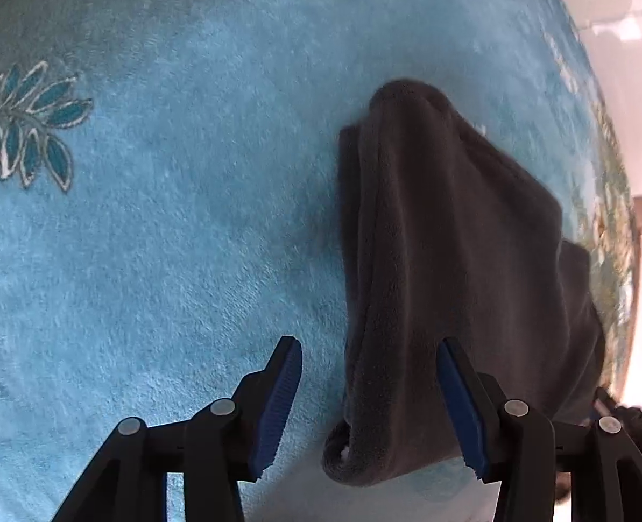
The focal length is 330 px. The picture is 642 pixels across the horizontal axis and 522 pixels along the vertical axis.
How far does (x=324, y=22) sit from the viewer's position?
181mm

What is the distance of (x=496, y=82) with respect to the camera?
0.300 meters

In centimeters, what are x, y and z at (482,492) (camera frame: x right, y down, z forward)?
(16.2, 25.1, 25.9)

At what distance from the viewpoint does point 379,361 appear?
0.383ft

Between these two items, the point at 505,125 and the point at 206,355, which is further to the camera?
the point at 505,125

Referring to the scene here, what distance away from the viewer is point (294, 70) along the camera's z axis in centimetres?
17.0

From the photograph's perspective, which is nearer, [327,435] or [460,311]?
[460,311]

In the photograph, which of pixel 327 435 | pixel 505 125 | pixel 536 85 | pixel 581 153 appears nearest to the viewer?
pixel 327 435

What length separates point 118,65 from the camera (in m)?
0.118

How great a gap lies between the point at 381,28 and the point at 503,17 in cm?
31.8

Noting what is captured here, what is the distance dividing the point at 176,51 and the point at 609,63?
5.385 feet

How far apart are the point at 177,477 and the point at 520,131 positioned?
0.445 metres

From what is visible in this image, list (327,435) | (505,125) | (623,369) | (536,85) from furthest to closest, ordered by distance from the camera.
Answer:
1. (623,369)
2. (536,85)
3. (505,125)
4. (327,435)

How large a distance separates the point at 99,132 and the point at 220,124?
2.36 inches

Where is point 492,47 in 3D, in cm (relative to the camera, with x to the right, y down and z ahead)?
(20.1, -26.4, 30.5)

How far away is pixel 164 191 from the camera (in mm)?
133

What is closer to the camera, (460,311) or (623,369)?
(460,311)

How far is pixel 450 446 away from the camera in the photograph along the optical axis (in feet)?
0.456

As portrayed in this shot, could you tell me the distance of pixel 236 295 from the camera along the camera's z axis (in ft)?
0.492

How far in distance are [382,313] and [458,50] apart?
292mm

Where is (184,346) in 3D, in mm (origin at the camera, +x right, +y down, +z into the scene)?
(-61, 37, 136)

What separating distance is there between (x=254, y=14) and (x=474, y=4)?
12.78 inches

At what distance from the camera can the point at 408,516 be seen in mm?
203
